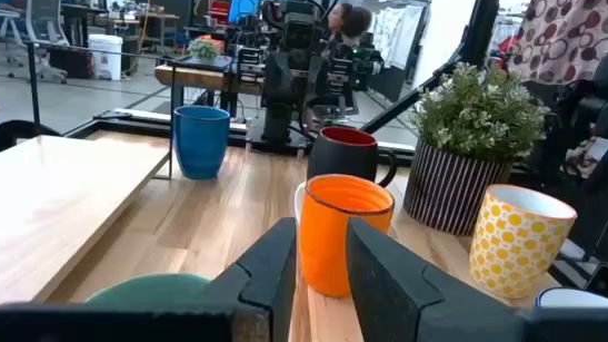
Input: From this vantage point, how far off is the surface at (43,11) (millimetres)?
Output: around 4136 millimetres
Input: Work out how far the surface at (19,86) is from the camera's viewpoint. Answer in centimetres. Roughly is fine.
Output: around 409 centimetres
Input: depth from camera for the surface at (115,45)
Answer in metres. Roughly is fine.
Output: around 4.42 metres
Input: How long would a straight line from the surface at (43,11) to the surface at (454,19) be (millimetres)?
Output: around 4734 millimetres
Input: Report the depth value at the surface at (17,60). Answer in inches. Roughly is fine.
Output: around 179 inches
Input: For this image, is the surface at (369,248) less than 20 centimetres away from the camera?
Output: yes
